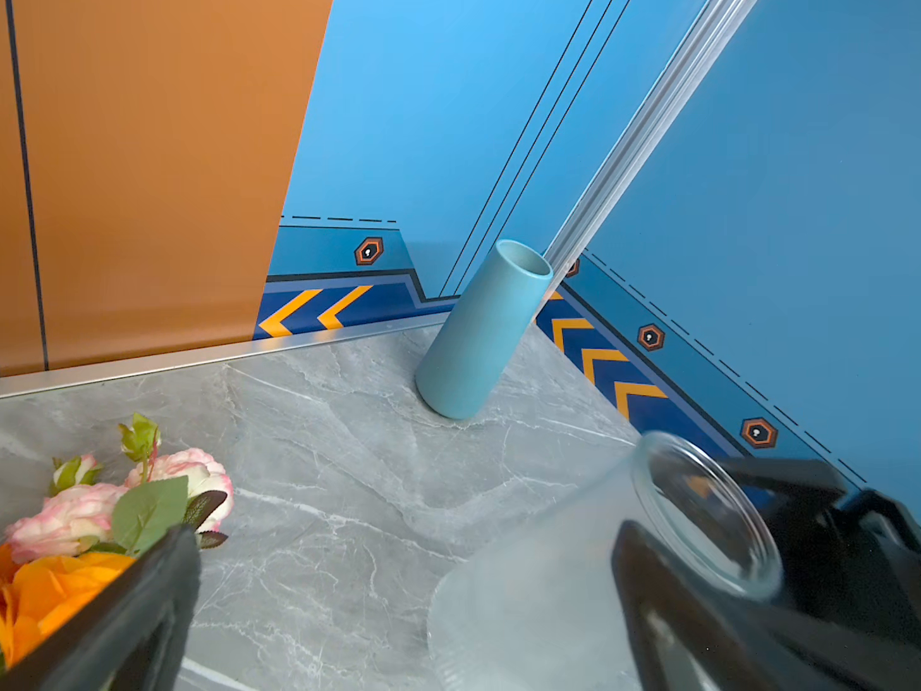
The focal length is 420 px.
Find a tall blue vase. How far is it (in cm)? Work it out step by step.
Location: (488, 320)
Edges: (435, 410), (532, 249)
Size in pixels = √((532 − 435)² + (410 − 249)²) = 188 px
Real size ≈ 22.0 cm
Depth = focal length × real size / size in pixels = 420 × 22.0 / 188 = 49.1 cm
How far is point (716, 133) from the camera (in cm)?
65.8
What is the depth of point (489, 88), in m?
0.505
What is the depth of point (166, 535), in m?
0.087
